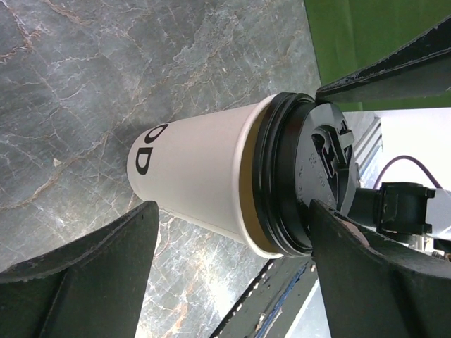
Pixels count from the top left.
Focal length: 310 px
**Project the fingertip-to-white paper cup at column 190, row 156 vector onto the approach axis: how long is it? Answer in a sentence.**
The forward offset of the white paper cup at column 190, row 156 from the gripper's fingertips along the gripper's axis is 2.6 cm.

**Could you work out how far sideways the hand has to go to line up with the white paper cup at column 190, row 156? Answer in a sentence.**
Measured left/right from the fingertips, the white paper cup at column 190, row 156 sits 2.2 cm left.

